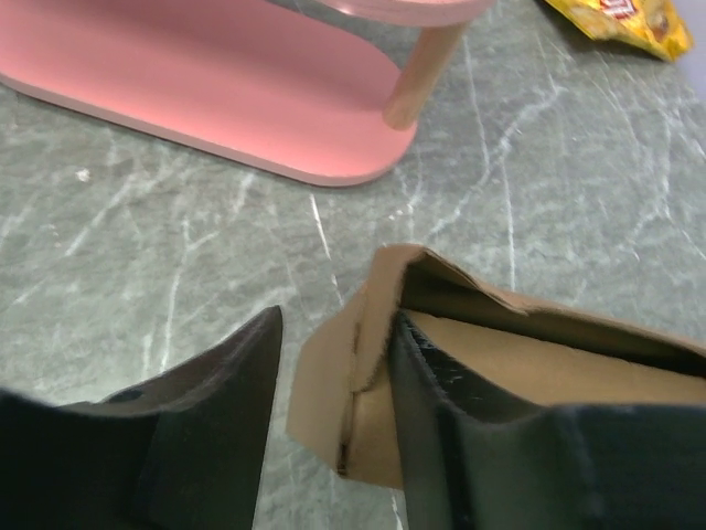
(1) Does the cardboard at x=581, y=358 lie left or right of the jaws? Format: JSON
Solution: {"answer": "right"}
